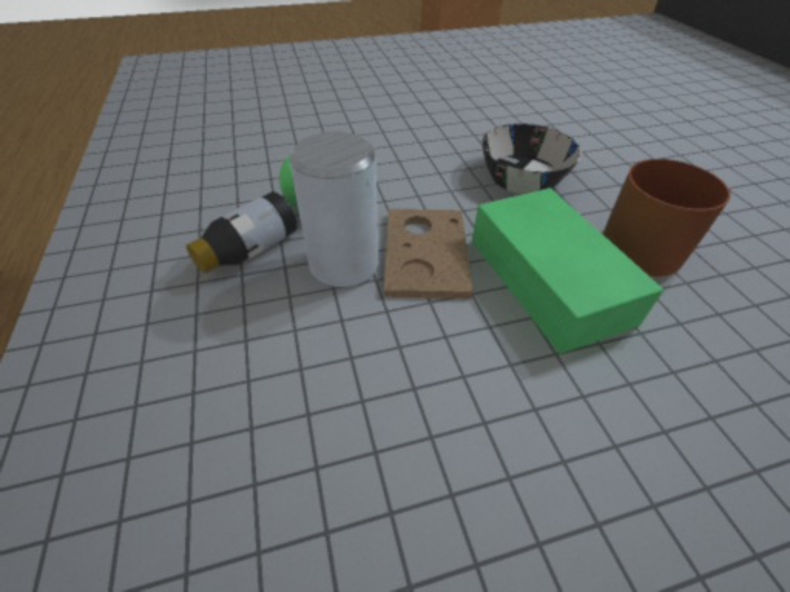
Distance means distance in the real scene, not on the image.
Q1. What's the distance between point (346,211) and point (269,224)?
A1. ~10.9cm

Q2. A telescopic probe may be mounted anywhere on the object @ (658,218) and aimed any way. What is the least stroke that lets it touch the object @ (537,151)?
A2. ~6.5cm

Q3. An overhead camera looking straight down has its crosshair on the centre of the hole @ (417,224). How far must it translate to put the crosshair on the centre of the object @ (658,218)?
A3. ~22.8cm

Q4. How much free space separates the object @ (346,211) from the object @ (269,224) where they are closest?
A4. ~2.9cm

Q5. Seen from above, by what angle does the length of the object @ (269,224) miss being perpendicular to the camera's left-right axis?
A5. ~42°

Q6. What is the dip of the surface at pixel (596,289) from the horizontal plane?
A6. ~0°

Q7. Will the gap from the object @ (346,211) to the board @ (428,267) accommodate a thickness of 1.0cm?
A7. no

